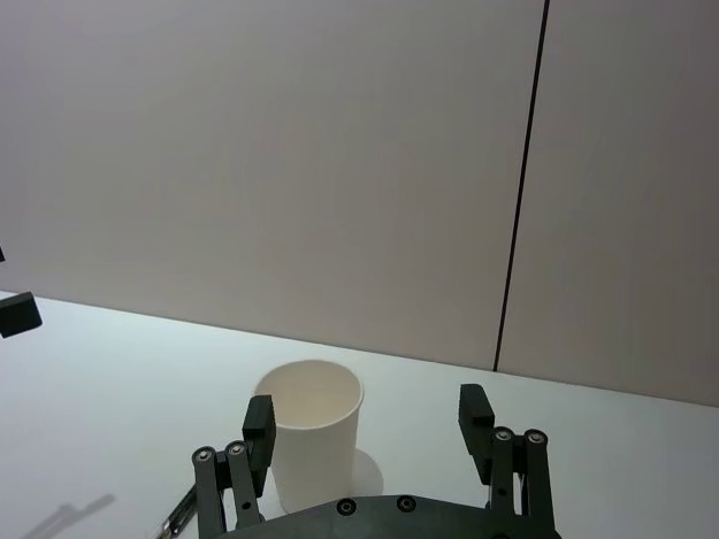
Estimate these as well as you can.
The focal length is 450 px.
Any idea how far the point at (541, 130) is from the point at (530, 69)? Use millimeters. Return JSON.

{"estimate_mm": 58}

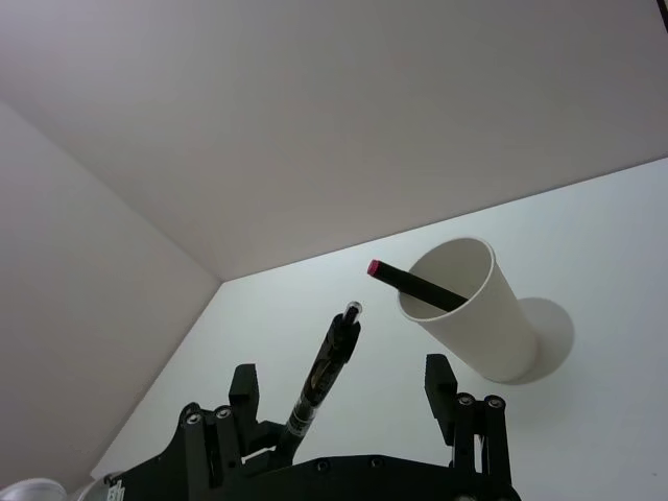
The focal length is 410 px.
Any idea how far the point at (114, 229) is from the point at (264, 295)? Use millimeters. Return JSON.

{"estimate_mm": 405}

